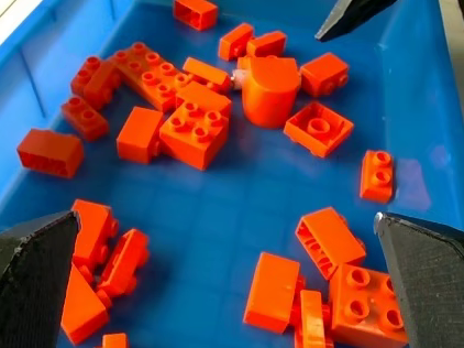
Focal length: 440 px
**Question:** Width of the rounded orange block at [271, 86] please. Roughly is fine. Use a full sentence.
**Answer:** The width of the rounded orange block at [271, 86] is 33 millimeters.

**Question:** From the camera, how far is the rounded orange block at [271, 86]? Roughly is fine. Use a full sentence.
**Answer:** The estimated depth of the rounded orange block at [271, 86] from the camera is 253 millimeters.

